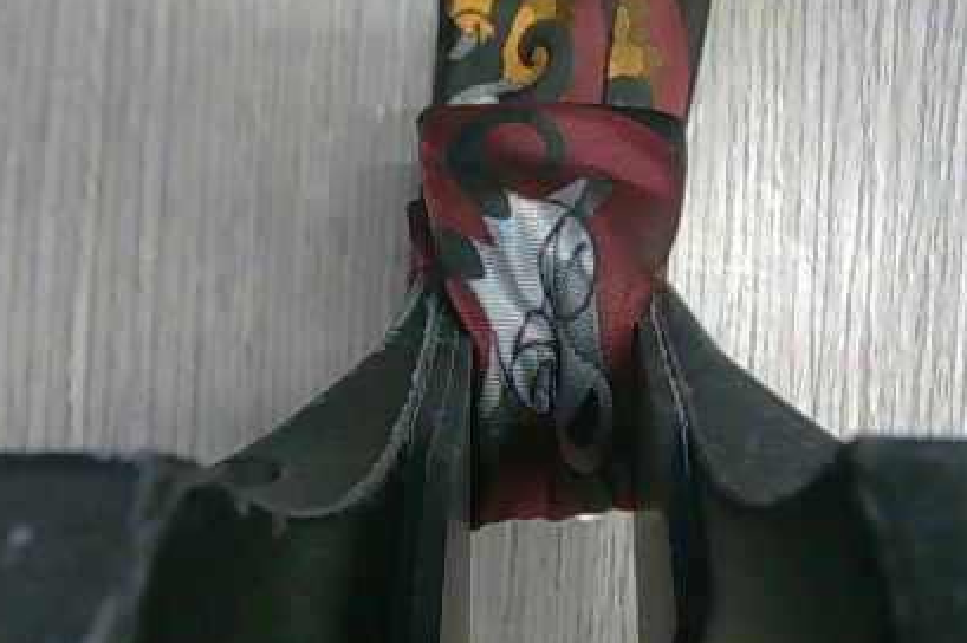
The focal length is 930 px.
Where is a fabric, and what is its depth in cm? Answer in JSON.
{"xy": [544, 221], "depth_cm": 12.9}
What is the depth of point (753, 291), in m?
0.17
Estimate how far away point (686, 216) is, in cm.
17.3
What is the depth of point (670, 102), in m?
0.17
